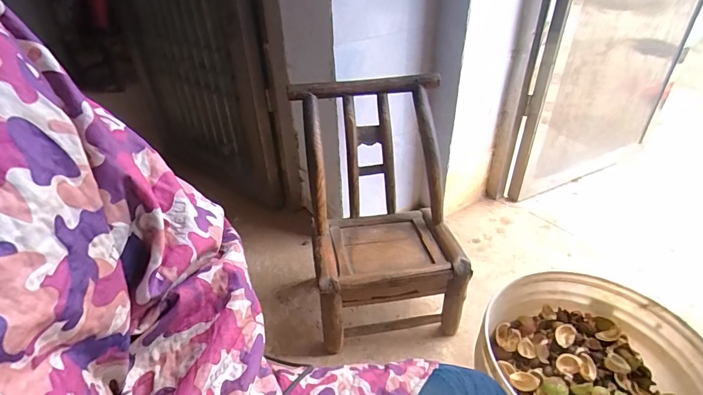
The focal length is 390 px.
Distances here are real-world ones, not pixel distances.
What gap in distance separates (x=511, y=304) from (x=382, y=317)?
0.440 metres

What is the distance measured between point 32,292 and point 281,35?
1.042 meters

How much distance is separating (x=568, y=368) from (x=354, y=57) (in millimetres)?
947

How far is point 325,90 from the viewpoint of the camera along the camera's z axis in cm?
92.8

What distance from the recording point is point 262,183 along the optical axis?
148.8cm

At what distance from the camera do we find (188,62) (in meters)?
1.332

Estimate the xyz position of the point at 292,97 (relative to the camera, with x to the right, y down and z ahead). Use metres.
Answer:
(-0.138, -0.234, 0.908)

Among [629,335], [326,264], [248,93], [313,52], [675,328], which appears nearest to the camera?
[675,328]

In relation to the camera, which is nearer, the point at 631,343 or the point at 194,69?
the point at 631,343

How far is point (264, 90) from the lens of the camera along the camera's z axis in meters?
1.150

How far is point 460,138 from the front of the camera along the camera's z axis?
137.9cm

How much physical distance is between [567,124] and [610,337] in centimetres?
113.4

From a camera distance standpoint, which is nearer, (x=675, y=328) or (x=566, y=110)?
(x=675, y=328)

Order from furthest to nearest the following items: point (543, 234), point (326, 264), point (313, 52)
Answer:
point (543, 234) > point (313, 52) > point (326, 264)

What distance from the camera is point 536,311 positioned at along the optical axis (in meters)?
0.686

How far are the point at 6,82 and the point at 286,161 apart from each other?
1.186 metres

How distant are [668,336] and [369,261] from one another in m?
0.548

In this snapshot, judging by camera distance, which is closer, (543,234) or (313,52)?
(313,52)

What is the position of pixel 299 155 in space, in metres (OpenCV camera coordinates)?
(-0.172, -0.140, 1.276)

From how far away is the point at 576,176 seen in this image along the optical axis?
1.585m

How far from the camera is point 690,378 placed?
54.9 centimetres

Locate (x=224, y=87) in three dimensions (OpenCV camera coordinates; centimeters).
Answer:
(-39.9, -34.8, 121.5)

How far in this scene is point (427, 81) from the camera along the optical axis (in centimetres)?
95.1
